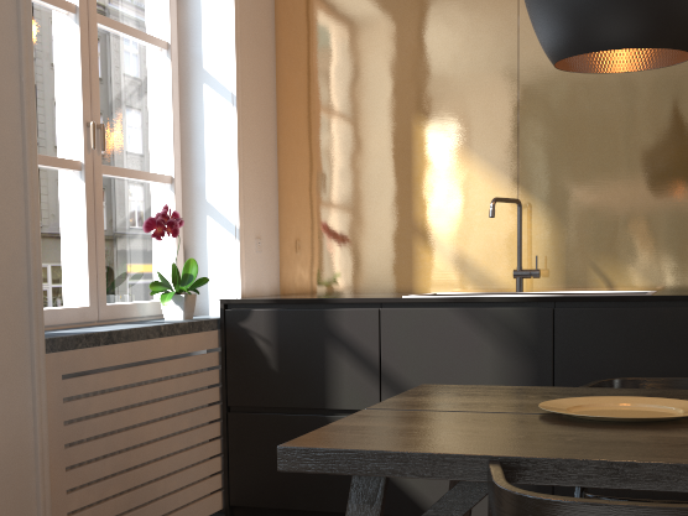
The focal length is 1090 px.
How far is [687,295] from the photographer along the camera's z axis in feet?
12.2

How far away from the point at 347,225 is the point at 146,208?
48853 mm

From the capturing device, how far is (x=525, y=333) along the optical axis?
12.7 feet

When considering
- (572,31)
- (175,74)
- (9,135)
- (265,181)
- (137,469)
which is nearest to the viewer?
(572,31)

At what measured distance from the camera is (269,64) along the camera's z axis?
4856 mm

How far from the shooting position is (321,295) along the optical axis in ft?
15.1

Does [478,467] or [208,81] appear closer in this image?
[478,467]

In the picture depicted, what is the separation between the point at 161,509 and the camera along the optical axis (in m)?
3.76

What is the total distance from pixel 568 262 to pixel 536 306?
2.29 ft

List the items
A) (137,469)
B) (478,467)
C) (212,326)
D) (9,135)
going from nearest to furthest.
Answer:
1. (478,467)
2. (9,135)
3. (137,469)
4. (212,326)

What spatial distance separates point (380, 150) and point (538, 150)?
2.20 feet

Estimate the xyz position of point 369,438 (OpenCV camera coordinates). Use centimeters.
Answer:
(5, 34, 203)

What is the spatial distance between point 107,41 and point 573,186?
1948 inches

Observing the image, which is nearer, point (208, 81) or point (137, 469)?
point (137, 469)

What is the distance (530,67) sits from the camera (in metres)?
4.59

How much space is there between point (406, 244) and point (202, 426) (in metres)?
1.21

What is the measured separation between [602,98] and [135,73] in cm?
5013

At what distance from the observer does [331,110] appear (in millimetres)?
4849

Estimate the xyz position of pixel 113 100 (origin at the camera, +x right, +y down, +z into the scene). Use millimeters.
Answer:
(-10791, -7296, 51632)

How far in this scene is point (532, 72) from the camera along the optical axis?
4585 millimetres

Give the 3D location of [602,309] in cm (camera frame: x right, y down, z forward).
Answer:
(88, 18, 380)

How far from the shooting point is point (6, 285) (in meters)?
2.96

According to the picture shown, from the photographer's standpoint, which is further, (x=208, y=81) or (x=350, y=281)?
(x=350, y=281)
